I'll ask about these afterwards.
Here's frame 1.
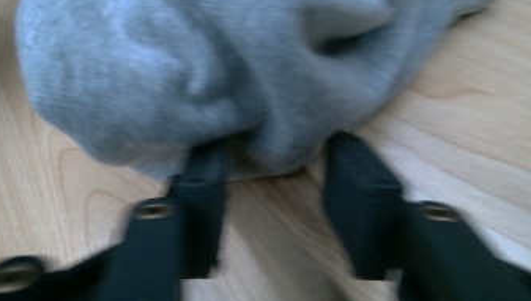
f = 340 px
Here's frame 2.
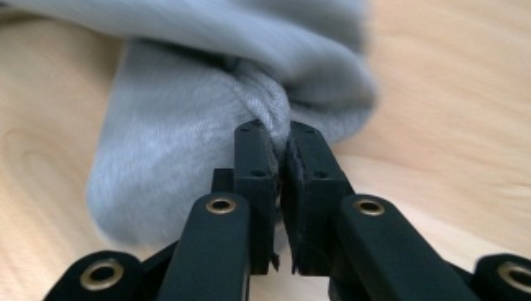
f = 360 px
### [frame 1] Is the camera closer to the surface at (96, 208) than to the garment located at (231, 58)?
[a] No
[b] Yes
a

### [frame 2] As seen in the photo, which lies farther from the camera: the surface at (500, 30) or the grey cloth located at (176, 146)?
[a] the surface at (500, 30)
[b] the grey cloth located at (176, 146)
a

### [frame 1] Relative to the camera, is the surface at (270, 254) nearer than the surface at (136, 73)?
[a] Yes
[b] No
b

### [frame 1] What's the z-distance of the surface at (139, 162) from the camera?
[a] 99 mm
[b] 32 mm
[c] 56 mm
a

